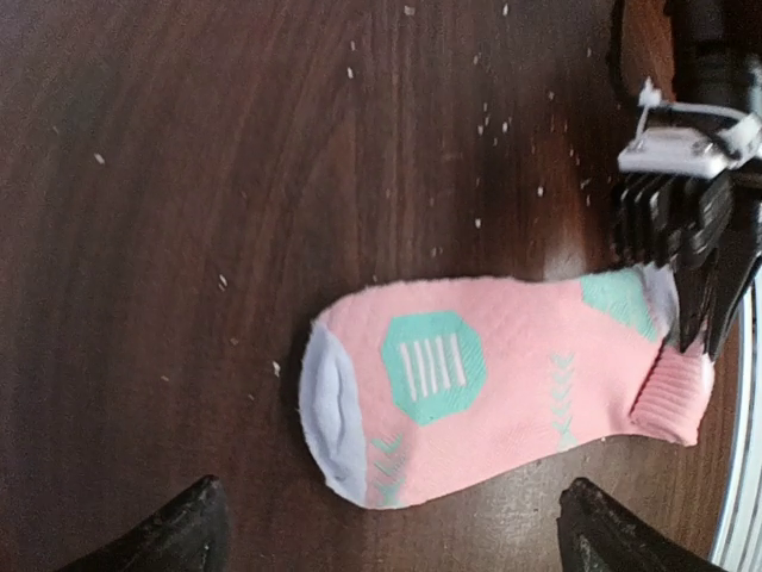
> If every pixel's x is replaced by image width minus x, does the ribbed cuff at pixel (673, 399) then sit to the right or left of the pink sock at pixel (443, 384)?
Left.
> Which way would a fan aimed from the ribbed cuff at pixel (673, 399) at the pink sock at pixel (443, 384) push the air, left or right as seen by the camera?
Left.
